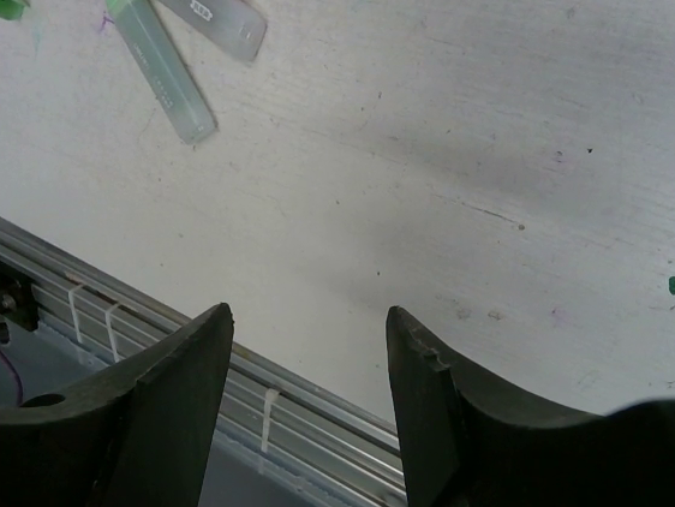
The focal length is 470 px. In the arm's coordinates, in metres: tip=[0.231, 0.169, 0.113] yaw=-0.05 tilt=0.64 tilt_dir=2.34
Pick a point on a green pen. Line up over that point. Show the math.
Green pen: pixel (133, 17)
Spot straight below the gripper: (415, 217)
Gap right in the image ≈ -0.153 m
Gap up in the image ≈ 0.086 m
Image right, in the arm's axes = (cos(yaw), sin(yaw)) = (cos(-0.05), sin(-0.05)) = (0.999, -0.050)
Image up, in the arm's axes = (-sin(yaw), cos(yaw)) = (0.050, 0.999)
Move = gap right × image right + gap up × image up = -0.153 × (0.999, -0.050) + 0.086 × (0.050, 0.999) = (-0.149, 0.094) m
Goal = tip + move = (0.231, 0.169) + (-0.149, 0.094) = (0.082, 0.263) m
Length of the move = √((-0.149)² + 0.094²) = 0.176 m
Already lined up (within 0.02 m)? 0.176 ≥ 0.02, so no
